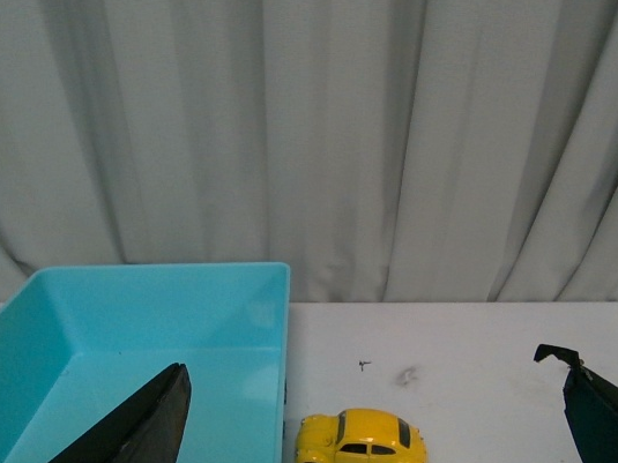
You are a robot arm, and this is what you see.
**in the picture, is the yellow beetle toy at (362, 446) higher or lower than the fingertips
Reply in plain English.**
The yellow beetle toy at (362, 446) is lower in the picture.

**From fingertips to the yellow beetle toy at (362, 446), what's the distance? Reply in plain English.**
The distance from the fingertips to the yellow beetle toy at (362, 446) is 27.5 cm.

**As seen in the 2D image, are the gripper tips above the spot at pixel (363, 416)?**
Yes.

